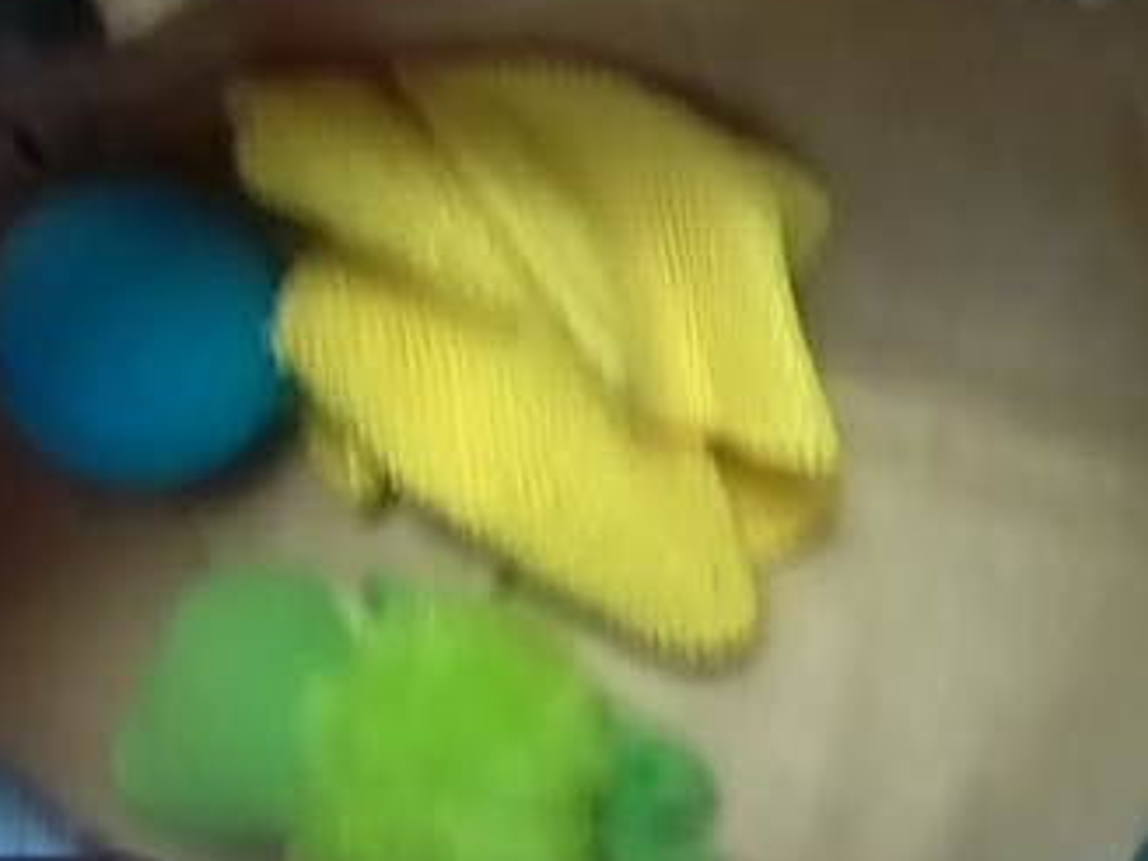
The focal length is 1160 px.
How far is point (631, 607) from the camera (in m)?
0.153
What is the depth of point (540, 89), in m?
0.145
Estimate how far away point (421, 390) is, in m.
0.150
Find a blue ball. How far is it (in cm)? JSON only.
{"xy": [124, 295], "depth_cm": 14.4}
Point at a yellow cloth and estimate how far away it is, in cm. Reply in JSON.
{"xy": [537, 316], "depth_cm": 13.9}
